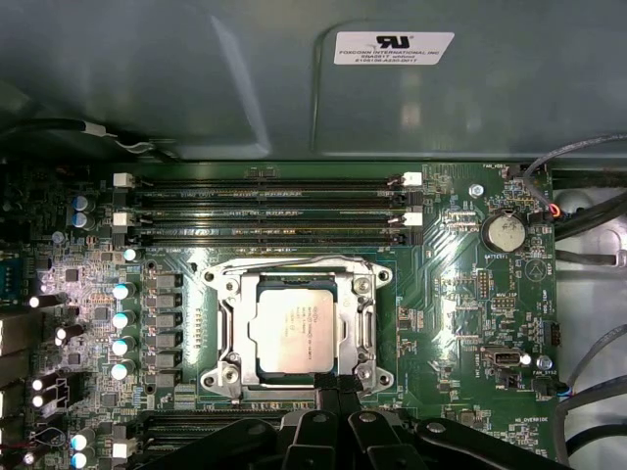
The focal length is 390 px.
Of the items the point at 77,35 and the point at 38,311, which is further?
the point at 38,311

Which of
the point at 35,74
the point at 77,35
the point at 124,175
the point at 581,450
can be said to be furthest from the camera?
the point at 581,450

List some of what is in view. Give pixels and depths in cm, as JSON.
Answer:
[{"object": "cpu cover", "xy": [366, 323], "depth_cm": 20.3}, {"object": "green motherboard", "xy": [461, 293], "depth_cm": 21.1}]

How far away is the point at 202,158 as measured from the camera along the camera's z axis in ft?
0.697

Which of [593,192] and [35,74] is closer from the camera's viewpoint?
[35,74]

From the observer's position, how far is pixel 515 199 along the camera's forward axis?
0.215m

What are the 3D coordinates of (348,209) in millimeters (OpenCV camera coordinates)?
(19, -17, 211)

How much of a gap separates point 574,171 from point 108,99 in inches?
9.81

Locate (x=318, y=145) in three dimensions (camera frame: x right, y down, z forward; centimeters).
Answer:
(0.3, -4.7, 19.2)

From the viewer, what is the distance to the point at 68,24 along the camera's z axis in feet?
0.318

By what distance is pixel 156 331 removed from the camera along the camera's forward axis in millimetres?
207

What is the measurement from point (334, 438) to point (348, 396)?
38 millimetres

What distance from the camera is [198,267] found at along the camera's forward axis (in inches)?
8.25

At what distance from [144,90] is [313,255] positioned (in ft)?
0.370

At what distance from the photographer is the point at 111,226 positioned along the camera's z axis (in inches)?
8.26

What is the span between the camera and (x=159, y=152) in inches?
8.13

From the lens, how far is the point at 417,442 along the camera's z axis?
10.5 cm

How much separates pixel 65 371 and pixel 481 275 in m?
0.232
